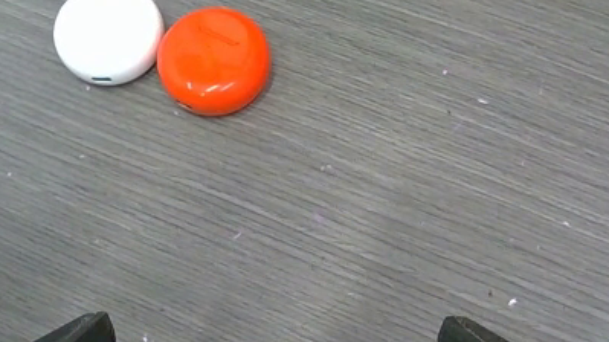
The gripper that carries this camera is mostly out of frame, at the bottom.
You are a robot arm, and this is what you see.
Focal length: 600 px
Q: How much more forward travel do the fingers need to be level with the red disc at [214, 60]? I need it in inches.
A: ~5.7 inches
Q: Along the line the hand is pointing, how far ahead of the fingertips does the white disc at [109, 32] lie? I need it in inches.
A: ~6.5 inches
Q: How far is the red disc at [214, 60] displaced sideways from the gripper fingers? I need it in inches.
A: 1.0 inches to the left
